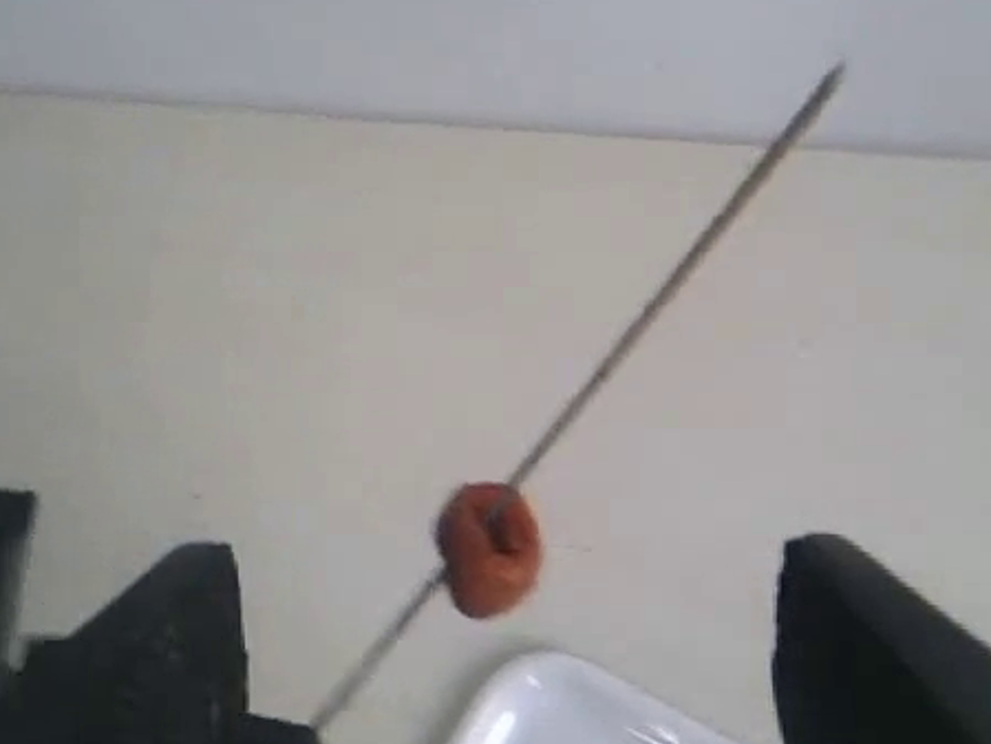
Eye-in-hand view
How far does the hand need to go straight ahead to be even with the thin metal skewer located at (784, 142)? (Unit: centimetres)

37cm

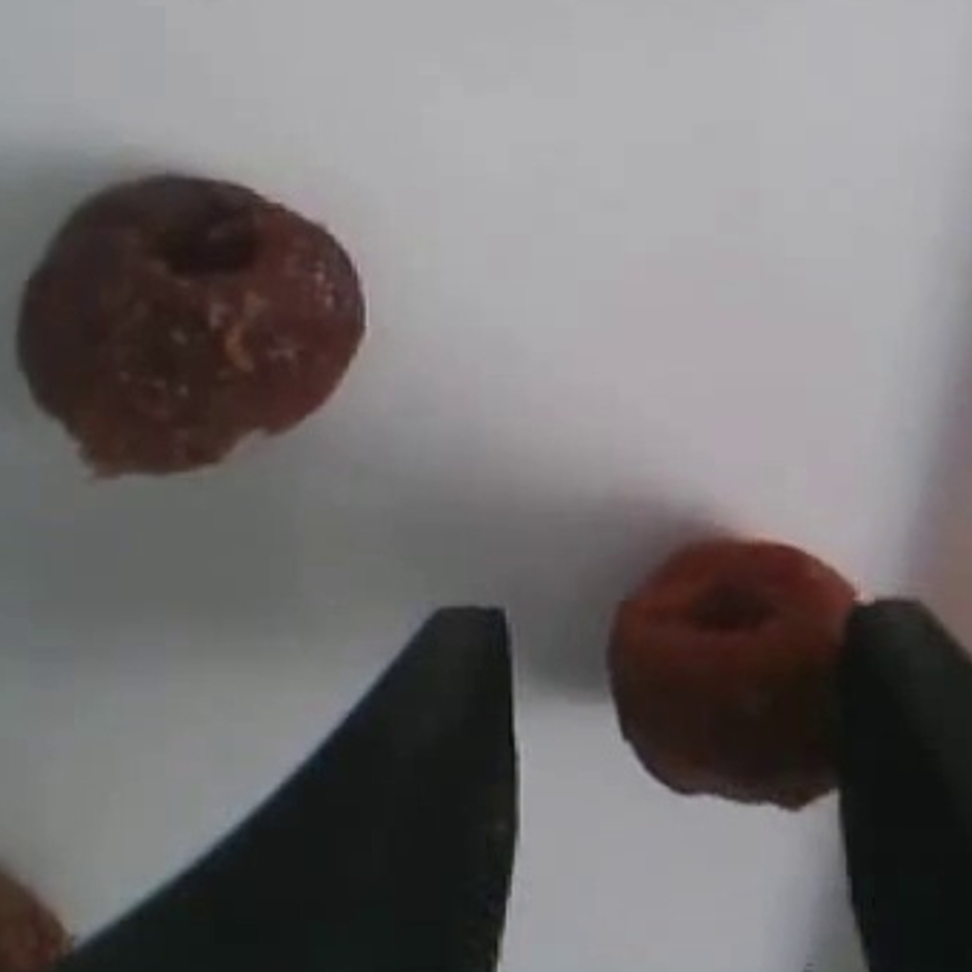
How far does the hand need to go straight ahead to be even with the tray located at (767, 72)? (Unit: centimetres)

3cm

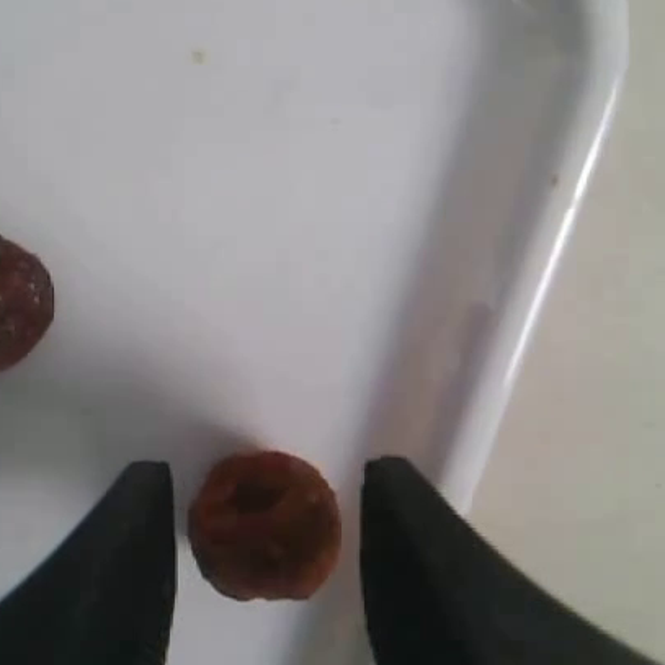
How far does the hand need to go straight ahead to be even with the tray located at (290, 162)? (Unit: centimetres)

3cm

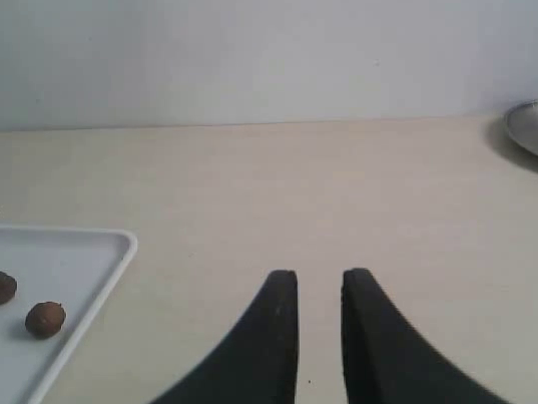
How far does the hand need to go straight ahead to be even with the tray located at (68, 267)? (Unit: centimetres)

27cm

